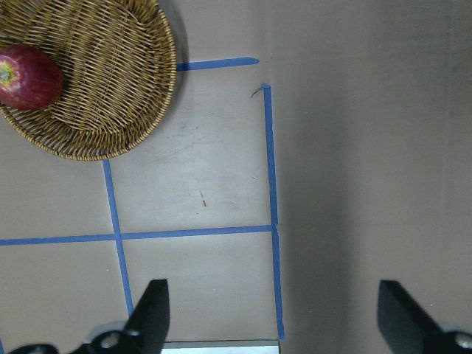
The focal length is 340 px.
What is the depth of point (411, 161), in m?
0.48
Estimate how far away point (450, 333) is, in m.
0.10
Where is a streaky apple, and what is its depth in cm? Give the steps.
Position in the image: (30, 75)
Endpoints: (31, 46), (31, 109)
Size in pixels = 109 − 46 = 63 px
True size ≈ 7.5 cm
Distance from the camera = focal length × true size / size in pixels = 340 × 7.5 / 63 = 40.5 cm
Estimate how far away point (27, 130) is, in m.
0.46
